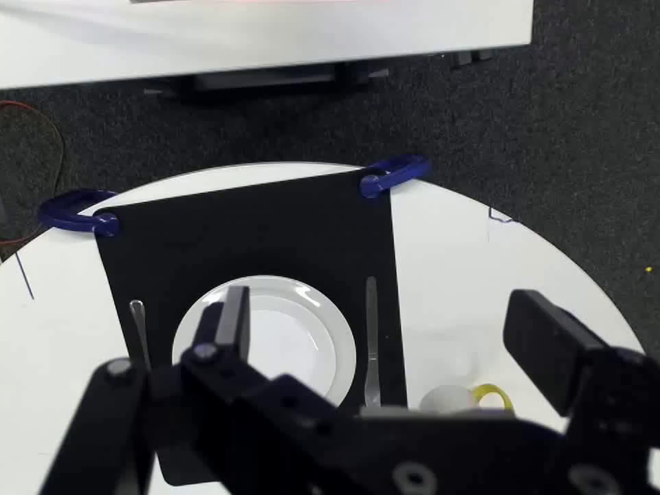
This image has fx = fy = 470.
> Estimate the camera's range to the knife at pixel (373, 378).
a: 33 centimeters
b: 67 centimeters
b
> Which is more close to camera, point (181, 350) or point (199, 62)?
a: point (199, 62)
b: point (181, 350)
a
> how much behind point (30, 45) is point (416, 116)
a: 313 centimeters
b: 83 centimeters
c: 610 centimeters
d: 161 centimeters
b
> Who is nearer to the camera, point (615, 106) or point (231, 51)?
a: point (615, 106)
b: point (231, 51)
b
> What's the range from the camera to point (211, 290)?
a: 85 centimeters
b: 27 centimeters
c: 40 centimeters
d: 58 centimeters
d
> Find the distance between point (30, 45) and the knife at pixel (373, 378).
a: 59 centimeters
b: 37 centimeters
a
